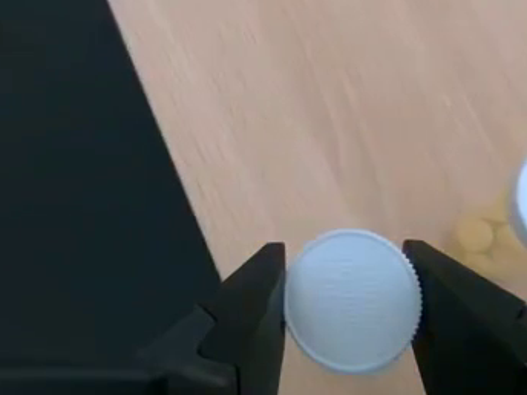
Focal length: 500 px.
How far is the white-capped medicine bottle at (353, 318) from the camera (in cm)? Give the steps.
Physical size ~ 2.6 cm
Edges: (353, 228), (353, 374)
Size in pixels = 374 - 228 = 146 px
Distance from the camera = focal length * physical size / size in pixels = 500 * 2.6 / 146 = 8.9 cm
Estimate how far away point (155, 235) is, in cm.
31.1
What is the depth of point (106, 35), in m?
0.354
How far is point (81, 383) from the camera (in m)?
0.035
